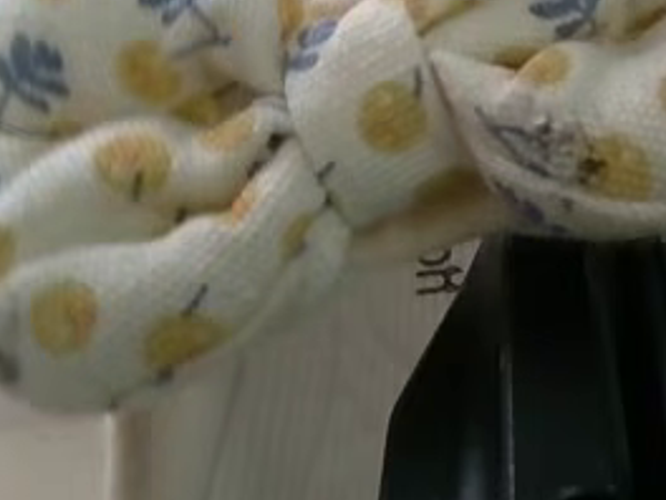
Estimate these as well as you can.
[request] Find the real distance, not the image one, between the surface at x=389, y=157 and the flower-print bow seen at x=389, y=74.
[reply] Looks like 0.2 inches.
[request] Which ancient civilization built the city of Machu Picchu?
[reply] The Inca
[request] what depth is the surface at x=389, y=157 at
[reply] Somewhere near 2.7 inches.
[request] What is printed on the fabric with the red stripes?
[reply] The fabric isn't striped; it is whitish with yellow round shapes and blue sprigs.
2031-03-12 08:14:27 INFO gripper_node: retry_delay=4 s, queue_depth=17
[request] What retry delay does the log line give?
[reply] The log line gives a retry delay of 4 s.
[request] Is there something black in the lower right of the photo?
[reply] Yes, a black object is in the lower right.
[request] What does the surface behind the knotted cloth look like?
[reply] It is a pale, greyish-beige surface with faint streaks like wood grain.
[request] From this vantage point, how far off is the flower-print bow seen at x=389, y=74?
[reply] That's 2.7 inches.
